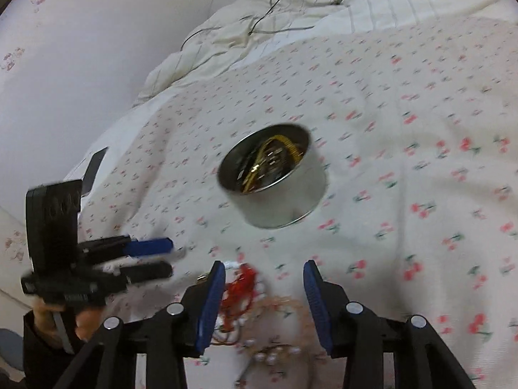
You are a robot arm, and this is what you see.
Please work out how wide the tin is.
a) 14 cm
b) 8 cm
b
From this vantage point, how far off is the tin?
a) 18 cm
b) 36 cm
a
